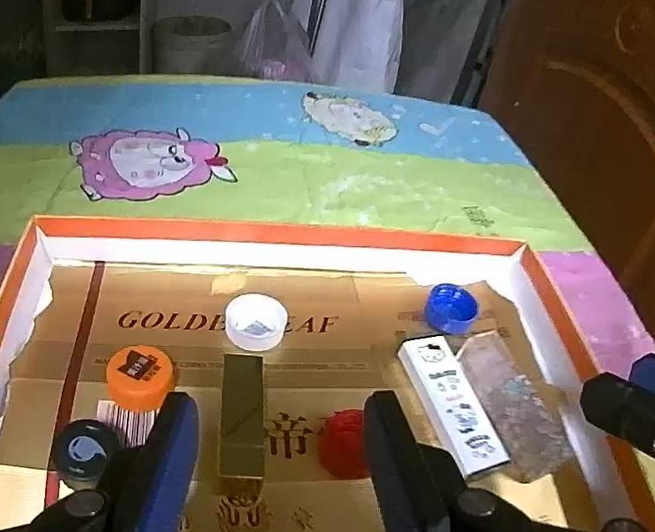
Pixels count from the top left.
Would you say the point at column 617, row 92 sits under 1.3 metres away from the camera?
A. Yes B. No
A. Yes
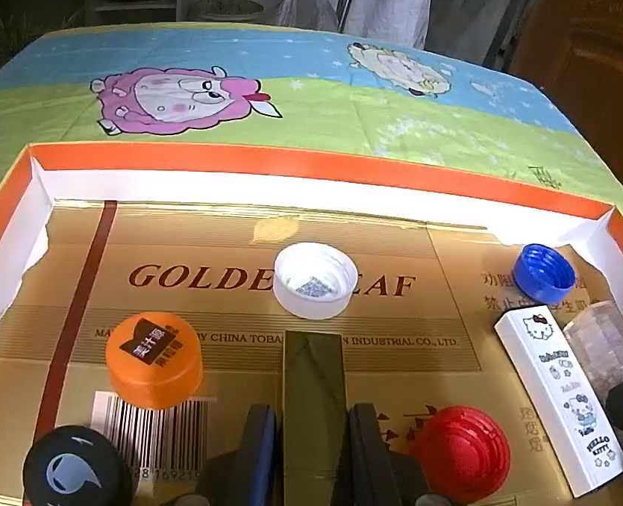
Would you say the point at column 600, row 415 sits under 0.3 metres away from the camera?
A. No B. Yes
B. Yes
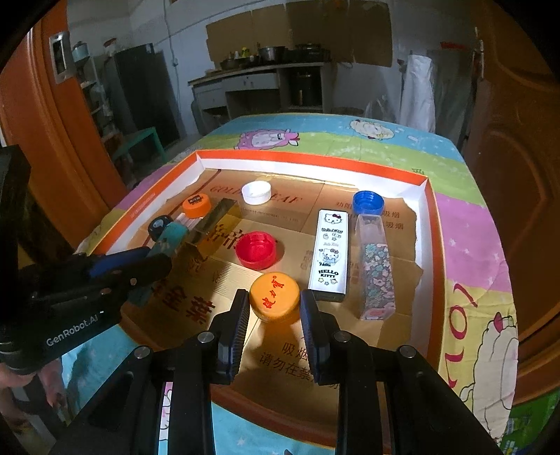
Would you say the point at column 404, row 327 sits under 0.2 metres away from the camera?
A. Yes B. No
A. Yes
